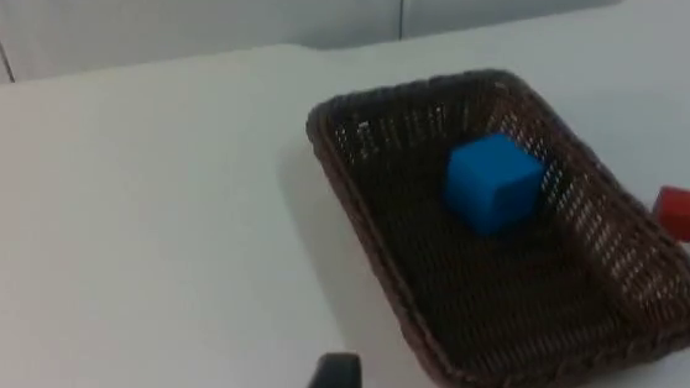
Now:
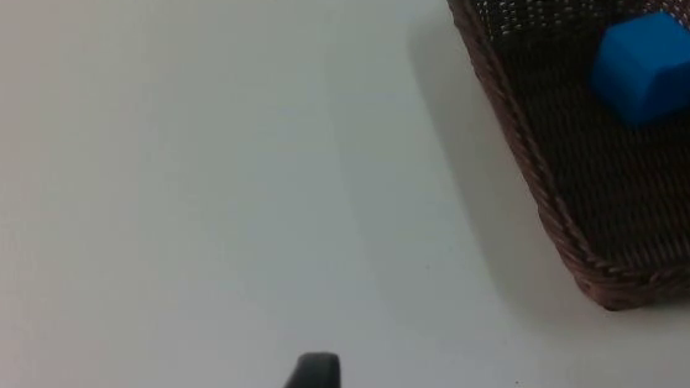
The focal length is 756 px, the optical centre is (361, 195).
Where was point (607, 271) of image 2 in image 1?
[465, 380]
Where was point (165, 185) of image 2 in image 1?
[32, 332]
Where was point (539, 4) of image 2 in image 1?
[393, 129]
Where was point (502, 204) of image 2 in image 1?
[372, 320]
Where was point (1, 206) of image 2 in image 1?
out of view
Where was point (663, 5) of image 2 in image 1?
[502, 124]
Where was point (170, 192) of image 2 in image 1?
[37, 338]
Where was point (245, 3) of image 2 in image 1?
[114, 140]
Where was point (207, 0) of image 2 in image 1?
[75, 140]
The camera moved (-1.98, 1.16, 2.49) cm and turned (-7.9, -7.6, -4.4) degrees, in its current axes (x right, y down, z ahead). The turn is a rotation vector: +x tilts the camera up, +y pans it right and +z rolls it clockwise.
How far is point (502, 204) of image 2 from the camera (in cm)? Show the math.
In image 1: (372, 320)
Lens distortion: small
Without the rotation = (372, 320) rotated by (7.9, 7.6, 4.4) degrees = (467, 220)
Disparity in x = 467 - 502 = -35 px
Pixels from centre = 467 - 361 = 106 px
Depth = (focal length * move right - pixels from centre * move ahead) / disparity = (756 * (-1.98) - 106 * 2.49) / (-35) = (-1496.88 - 263.94) / (-35) = -1760.82 / (-35) = 50.3 cm
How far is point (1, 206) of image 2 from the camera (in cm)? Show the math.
In image 1: out of view, so can't triangulate
Depth by eye ~ 52.9 cm
